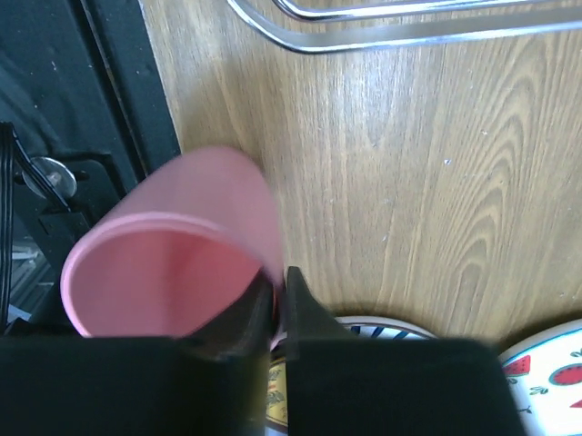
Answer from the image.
| depth to the pink cup seen at <173, 254> | 18.3 cm |
| deeper object, point <306, 102> vs point <476, 314> | Point <476, 314> |
| more remote of point <111, 139> and point <332, 46> | Point <111, 139> |
| point <211, 142> range from camera | 20.3 cm |
| sensor-to-point <506, 106> distance | 18.9 cm |
